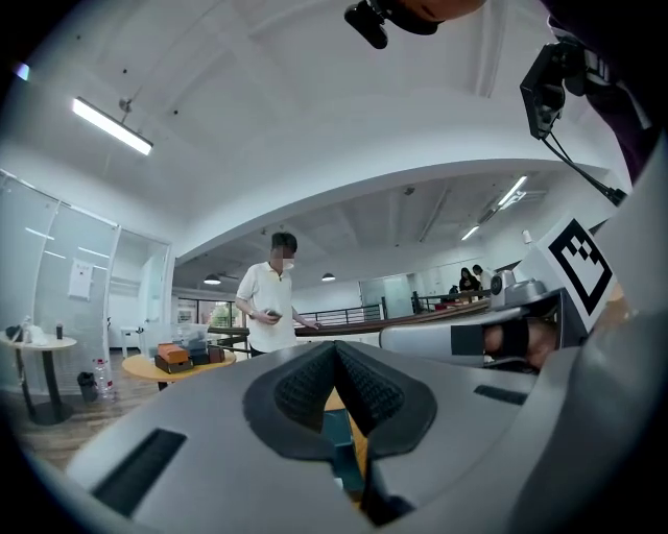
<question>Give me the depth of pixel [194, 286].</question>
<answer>4.338 m</answer>
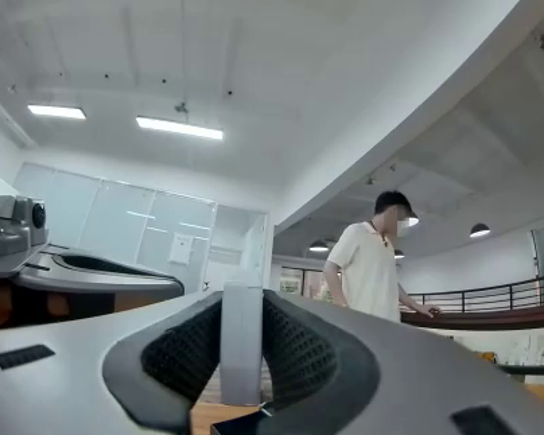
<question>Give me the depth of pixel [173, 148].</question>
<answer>3.528 m</answer>
